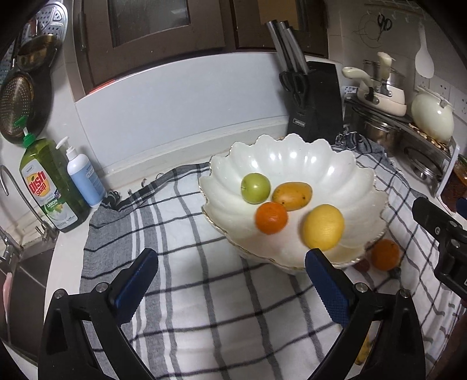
Q1. For this image, determine the depth of the mango at <292, 195>. Roughly is fine.
A1. 25 centimeters.

Q2. If I'm looking through this camera, how far away is the white scalloped bowl at <295, 163>? Roughly is fine.
A2. 34 centimeters.

Q3. Who's farther from the camera here, the black knife block at <315, 99> or the green apple at <255, 187>?
A3. The black knife block.

